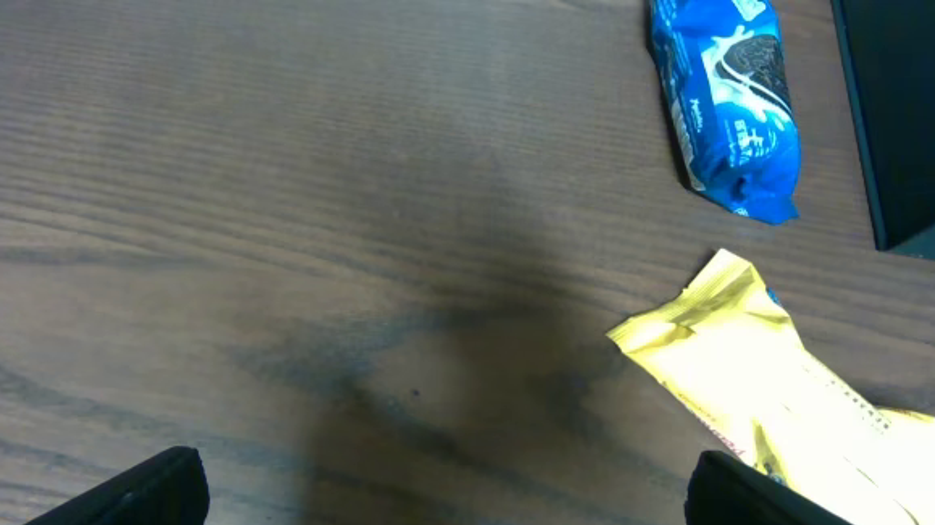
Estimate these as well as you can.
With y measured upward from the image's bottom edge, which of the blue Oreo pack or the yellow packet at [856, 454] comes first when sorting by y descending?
The blue Oreo pack.
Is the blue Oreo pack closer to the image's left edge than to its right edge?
No.
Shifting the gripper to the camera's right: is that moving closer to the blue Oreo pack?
Yes.
